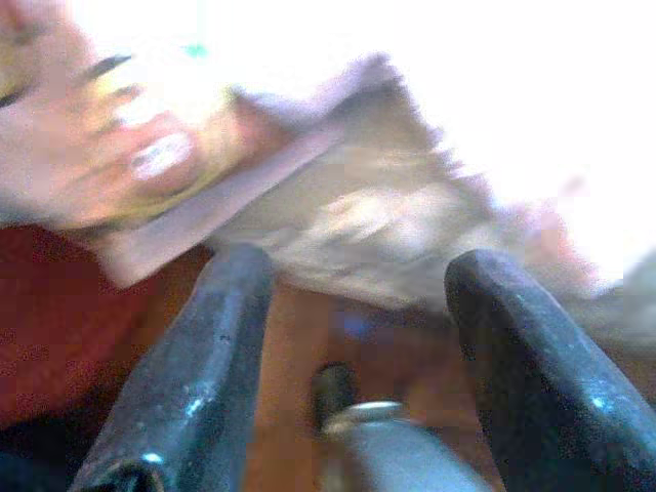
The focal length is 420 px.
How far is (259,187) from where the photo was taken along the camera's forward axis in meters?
0.242

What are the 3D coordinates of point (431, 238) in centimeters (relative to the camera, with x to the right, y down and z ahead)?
(7.2, -0.4, 29.2)

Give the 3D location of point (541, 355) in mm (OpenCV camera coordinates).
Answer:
(33, 17, 63)

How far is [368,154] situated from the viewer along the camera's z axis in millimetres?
261

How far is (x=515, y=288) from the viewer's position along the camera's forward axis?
0.077 metres

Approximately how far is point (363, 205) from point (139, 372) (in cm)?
23.3

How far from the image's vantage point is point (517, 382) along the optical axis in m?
0.067

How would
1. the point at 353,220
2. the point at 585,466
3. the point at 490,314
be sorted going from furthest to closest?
the point at 353,220 → the point at 490,314 → the point at 585,466

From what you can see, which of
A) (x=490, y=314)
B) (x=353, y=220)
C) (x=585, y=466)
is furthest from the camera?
(x=353, y=220)

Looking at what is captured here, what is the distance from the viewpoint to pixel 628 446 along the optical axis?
5.2cm

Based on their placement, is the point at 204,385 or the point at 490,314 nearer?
the point at 204,385

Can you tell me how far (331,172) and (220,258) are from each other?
0.189 meters

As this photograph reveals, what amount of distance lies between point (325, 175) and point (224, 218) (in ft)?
0.231

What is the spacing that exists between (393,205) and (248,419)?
0.222 metres

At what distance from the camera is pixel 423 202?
27.4 cm

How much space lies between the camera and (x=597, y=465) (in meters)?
0.053

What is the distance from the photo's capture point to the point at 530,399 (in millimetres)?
64

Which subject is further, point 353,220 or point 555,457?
point 353,220

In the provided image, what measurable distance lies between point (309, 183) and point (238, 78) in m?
0.110

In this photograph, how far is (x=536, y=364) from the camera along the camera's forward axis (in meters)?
0.063

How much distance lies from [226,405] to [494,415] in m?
0.048

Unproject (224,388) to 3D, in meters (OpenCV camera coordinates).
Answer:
(-0.015, 0.021, 0.059)
